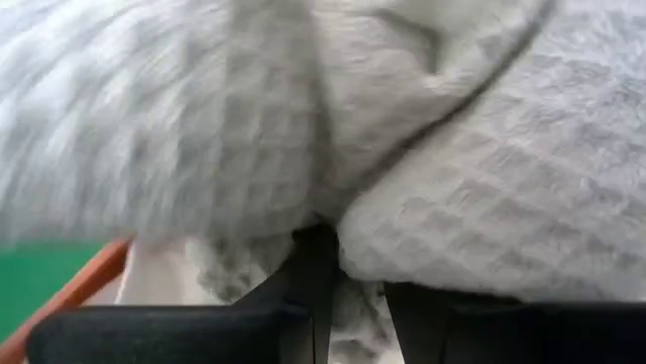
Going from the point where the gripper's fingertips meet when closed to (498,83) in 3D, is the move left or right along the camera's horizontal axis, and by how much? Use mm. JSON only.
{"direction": "right", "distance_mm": 29}

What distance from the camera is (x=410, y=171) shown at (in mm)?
78

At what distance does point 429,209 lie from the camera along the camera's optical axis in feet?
0.236

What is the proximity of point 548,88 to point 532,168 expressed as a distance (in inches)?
0.73

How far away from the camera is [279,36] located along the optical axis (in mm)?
81

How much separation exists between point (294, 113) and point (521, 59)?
0.177 feet

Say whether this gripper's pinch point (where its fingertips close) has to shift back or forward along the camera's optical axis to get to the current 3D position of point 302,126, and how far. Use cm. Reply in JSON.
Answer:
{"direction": "back", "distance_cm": 2.4}

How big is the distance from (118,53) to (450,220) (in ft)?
0.266

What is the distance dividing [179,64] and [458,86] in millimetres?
65

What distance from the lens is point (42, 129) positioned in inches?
2.88

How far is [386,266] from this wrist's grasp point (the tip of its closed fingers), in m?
0.035

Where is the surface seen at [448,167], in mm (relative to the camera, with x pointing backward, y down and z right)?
(-73, -4, 27)

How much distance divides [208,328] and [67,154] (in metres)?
0.066

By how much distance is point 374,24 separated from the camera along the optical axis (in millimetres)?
81

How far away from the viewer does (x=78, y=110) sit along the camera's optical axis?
0.073 meters

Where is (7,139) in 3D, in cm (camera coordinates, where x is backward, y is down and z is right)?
(-7.2, -1.0, -7.1)

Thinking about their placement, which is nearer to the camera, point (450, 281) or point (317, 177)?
point (450, 281)

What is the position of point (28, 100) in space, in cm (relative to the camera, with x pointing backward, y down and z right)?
(-7.2, -1.9, -6.6)

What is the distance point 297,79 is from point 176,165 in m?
0.036

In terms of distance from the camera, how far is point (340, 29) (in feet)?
0.272

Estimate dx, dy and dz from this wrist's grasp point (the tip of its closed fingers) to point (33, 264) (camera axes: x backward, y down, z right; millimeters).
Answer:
(-63, 23, -166)

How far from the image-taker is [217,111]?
77 mm

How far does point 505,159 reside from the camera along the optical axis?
67 mm
